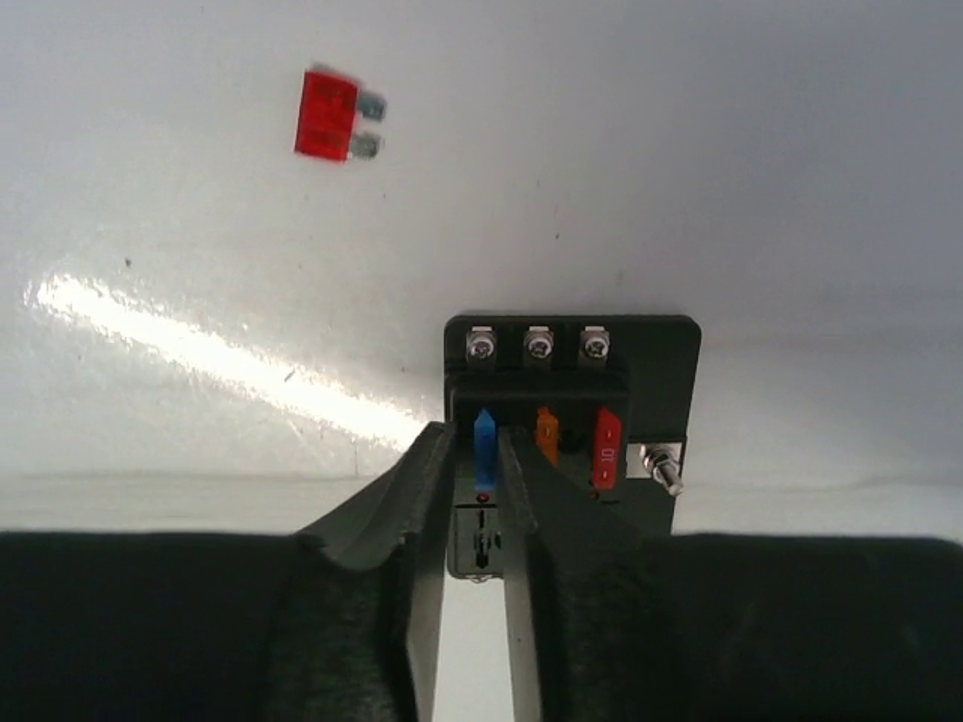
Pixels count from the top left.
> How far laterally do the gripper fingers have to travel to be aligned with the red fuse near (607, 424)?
Right: 3.7 cm.
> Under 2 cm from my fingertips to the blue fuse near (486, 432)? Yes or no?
Yes.
